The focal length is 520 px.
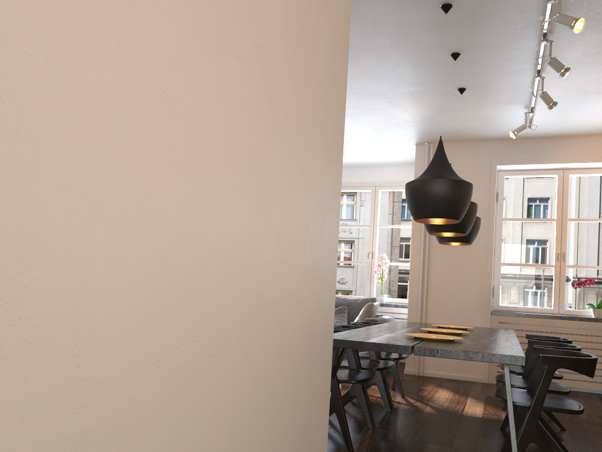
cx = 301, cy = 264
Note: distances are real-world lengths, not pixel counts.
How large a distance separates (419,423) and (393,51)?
2.81 meters

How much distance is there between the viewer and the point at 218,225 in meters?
0.76

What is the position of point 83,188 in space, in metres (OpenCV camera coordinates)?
(-0.21, -0.08, 0.51)

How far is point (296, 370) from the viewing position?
1070 millimetres

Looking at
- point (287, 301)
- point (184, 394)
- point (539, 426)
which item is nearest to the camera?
point (184, 394)

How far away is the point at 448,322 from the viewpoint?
20.0 feet

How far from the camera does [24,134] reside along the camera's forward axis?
1.47ft

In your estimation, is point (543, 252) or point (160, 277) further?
point (543, 252)

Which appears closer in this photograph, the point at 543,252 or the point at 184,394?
the point at 184,394

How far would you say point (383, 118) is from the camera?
5504 millimetres

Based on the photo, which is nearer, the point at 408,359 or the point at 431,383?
the point at 431,383

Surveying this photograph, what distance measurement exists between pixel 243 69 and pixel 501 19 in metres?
3.25

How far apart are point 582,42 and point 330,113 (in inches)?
131

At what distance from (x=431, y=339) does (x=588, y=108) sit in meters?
3.23

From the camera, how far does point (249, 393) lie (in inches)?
34.4

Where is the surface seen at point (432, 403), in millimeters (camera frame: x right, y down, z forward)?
(1162, 1221, 4596)

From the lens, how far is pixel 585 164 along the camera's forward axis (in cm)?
573

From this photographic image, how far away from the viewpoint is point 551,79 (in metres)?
4.31

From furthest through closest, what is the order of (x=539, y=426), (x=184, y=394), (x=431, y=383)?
1. (x=431, y=383)
2. (x=539, y=426)
3. (x=184, y=394)

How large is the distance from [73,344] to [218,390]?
0.31 m

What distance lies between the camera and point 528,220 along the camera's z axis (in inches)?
239

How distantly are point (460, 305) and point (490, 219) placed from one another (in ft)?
3.41

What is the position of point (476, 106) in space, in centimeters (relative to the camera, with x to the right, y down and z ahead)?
(169, -153, 500)
